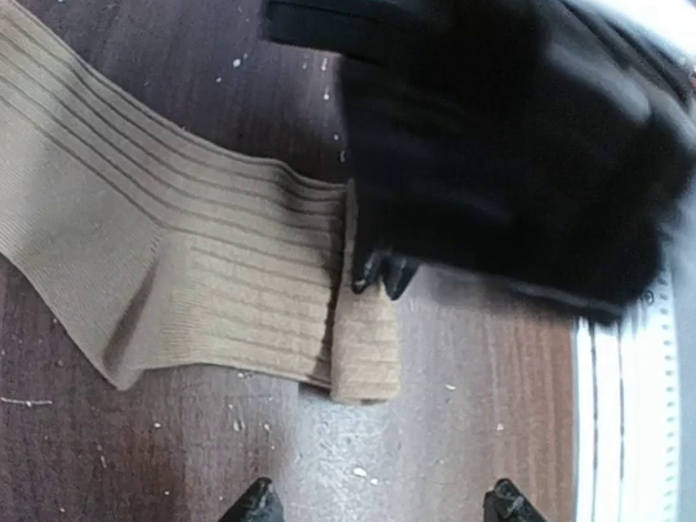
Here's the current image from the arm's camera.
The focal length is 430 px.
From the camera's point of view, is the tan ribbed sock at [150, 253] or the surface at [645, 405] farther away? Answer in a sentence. The surface at [645, 405] is the more distant one.
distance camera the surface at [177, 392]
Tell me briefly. 128 mm or so.
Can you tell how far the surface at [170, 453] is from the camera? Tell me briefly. Looks like 122 mm.
